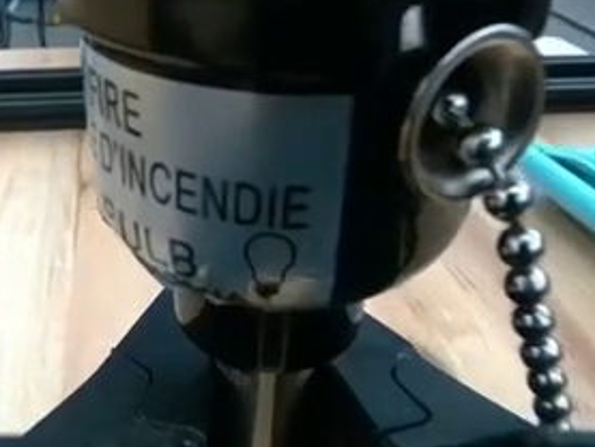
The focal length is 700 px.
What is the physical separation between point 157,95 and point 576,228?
13.27 inches

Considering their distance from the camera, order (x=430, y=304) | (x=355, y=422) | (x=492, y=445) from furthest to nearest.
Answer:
(x=430, y=304) → (x=355, y=422) → (x=492, y=445)

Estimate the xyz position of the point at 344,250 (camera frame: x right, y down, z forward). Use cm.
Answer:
(0.4, 0.2, 6.4)

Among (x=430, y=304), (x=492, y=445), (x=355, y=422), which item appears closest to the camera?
(x=492, y=445)

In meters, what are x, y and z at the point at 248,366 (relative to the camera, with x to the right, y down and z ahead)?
(-0.005, 0.014, 0.072)

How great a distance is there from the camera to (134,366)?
0.227 feet

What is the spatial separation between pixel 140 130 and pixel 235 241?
0.013 metres

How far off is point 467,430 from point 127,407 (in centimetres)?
2.9

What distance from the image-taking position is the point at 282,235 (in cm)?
6.2

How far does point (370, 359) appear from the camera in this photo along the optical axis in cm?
7.5

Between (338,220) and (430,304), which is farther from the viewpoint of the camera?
(430,304)

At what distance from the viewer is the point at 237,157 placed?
0.059m

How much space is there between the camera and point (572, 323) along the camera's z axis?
30.1cm

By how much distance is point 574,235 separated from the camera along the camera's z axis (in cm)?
35.7

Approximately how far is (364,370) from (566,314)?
0.254m

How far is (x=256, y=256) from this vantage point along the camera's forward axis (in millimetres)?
63

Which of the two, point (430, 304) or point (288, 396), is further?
point (430, 304)

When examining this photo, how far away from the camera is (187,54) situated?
0.183 ft

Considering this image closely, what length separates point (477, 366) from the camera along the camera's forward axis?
276 millimetres

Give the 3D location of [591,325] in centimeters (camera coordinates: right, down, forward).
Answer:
(11.5, 4.0, 30.0)

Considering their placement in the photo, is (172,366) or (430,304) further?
(430,304)

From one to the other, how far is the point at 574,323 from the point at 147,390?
267mm
